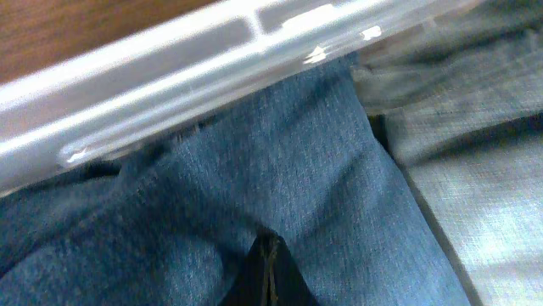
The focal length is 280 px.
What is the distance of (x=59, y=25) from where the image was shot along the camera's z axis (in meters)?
0.153

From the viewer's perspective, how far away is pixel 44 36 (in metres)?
0.153

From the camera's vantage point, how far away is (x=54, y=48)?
155 millimetres

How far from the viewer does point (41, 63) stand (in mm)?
155

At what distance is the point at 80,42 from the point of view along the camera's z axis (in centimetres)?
15.7

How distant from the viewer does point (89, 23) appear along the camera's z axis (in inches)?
6.13

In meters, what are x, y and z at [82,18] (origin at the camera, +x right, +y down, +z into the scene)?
(-0.108, -0.077, 0.155)

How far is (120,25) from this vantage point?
6.24 inches

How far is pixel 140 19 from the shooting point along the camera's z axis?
16.0 cm

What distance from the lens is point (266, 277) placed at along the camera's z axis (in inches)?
2.71
